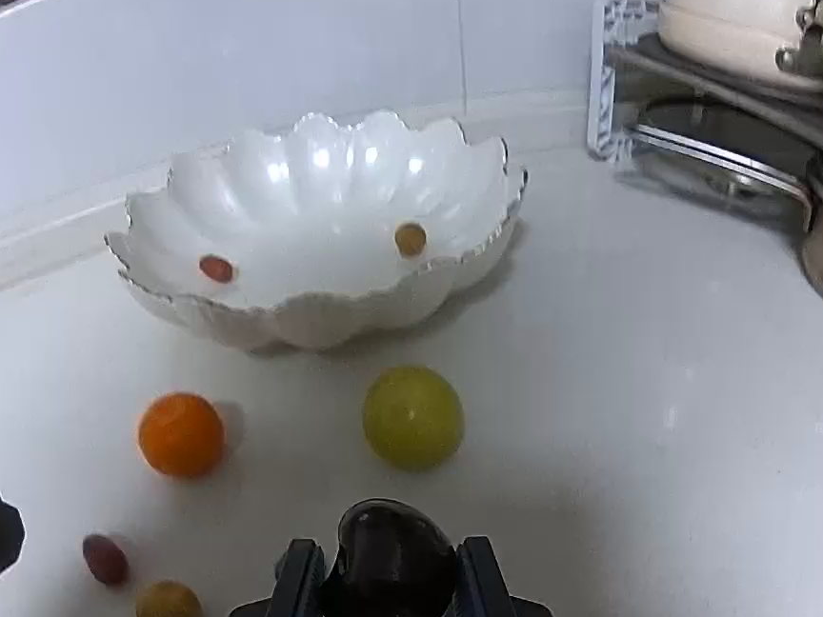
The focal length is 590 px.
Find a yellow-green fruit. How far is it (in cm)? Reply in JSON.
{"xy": [414, 419], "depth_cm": 26.4}
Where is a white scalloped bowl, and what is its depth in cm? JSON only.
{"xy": [303, 213], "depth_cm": 47.1}
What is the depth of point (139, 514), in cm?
28.1
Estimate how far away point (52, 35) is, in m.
0.359
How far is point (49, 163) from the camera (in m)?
0.433
